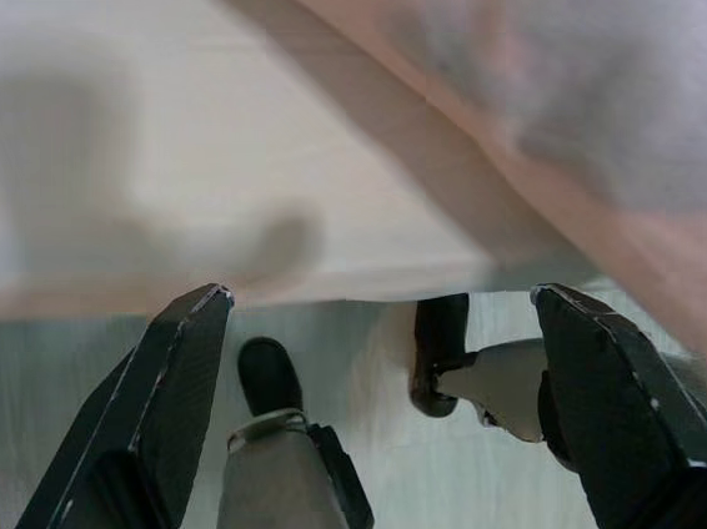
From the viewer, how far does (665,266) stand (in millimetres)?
161

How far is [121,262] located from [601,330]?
215 millimetres

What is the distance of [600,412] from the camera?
0.278ft

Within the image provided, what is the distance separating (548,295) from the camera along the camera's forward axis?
0.107 metres

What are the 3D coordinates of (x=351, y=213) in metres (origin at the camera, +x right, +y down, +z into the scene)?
(-0.001, -0.024, 0.244)

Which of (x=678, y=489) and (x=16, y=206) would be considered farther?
(x=16, y=206)

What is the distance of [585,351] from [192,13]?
21.7 cm

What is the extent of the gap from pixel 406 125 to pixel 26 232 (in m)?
0.180

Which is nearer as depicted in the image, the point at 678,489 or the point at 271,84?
the point at 678,489

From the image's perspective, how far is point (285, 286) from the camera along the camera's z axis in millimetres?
253

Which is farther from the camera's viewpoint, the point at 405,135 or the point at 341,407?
the point at 341,407

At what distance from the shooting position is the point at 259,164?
234mm

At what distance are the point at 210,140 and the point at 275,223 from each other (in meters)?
0.048

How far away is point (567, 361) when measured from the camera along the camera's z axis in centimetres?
9.7

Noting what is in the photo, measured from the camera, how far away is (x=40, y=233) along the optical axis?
0.764 feet

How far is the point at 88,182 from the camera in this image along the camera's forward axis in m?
0.230

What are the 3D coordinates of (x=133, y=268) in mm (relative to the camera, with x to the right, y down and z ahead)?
(-104, 2, 240)

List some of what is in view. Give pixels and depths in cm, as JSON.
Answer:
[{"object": "pale floor", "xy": [59, 377], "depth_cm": 63.3}]
